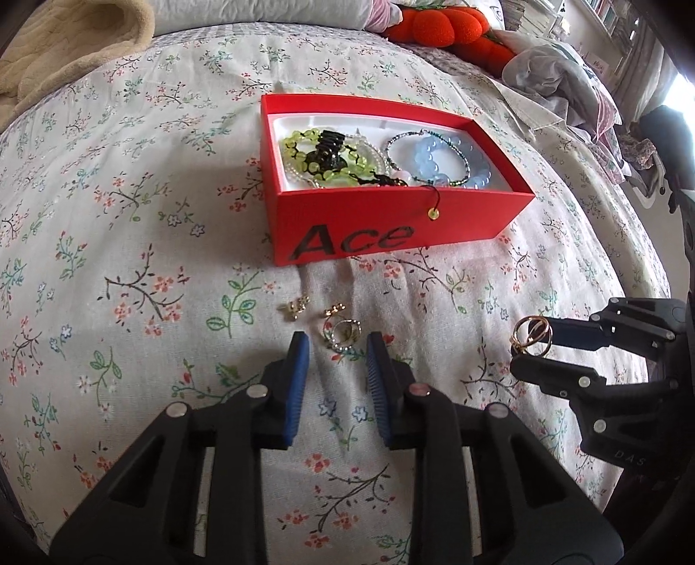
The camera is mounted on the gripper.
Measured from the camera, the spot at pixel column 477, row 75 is 387 mm away.
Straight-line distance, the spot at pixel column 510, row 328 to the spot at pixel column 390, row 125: 168 mm.
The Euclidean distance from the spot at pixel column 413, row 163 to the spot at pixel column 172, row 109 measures 283 mm.
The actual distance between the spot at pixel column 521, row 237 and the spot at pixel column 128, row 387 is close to 313 mm.
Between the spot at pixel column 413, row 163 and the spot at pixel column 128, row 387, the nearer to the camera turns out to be the spot at pixel column 128, row 387.
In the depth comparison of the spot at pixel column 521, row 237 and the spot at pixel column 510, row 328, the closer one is the spot at pixel column 510, row 328.
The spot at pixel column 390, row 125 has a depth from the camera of 170 mm.
